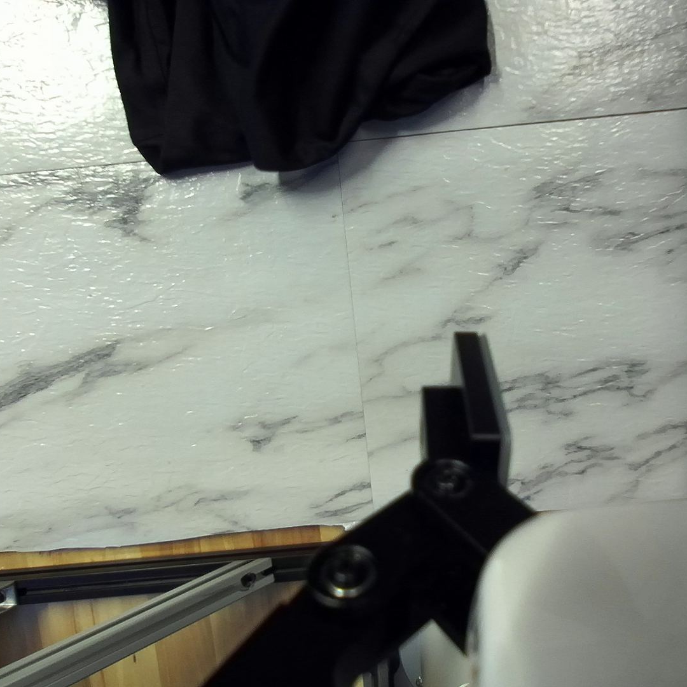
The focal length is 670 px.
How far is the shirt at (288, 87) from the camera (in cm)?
44.3
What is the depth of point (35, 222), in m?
0.46
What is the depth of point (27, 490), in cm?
49.0
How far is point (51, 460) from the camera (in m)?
0.49
